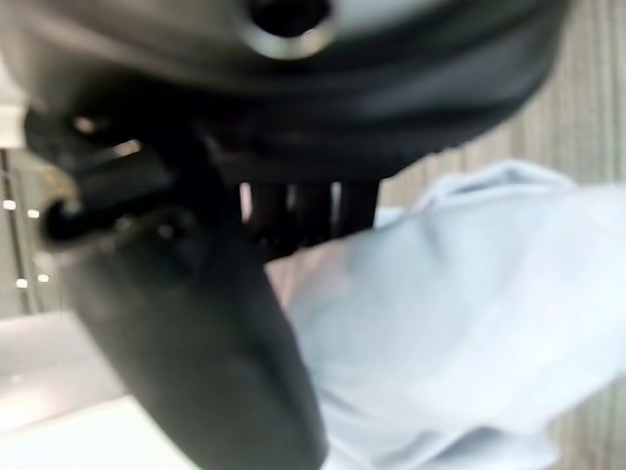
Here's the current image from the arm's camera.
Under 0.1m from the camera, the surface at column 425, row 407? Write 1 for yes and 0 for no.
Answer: 1
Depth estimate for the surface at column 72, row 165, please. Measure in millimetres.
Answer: 48
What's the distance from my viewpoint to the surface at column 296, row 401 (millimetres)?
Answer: 62
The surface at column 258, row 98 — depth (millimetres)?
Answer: 49
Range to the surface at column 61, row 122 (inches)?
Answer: 2.1
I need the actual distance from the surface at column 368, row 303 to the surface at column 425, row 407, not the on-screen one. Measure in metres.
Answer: 0.033
